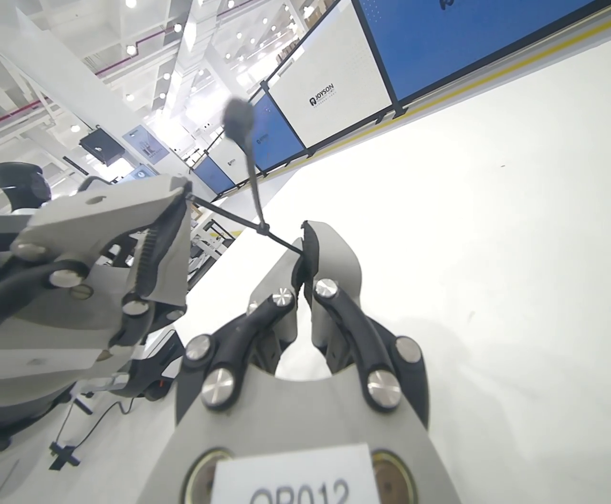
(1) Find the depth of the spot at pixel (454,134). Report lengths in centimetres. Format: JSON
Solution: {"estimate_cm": 32.5}
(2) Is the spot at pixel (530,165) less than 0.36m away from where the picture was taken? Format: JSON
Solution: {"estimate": true}
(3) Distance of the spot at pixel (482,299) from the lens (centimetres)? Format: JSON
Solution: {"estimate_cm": 16.3}
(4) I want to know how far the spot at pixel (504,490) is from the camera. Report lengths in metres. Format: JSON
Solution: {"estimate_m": 0.101}
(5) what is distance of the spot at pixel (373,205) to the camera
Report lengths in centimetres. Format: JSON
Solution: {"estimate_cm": 32.9}
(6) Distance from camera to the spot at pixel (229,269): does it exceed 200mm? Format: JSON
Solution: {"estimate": true}
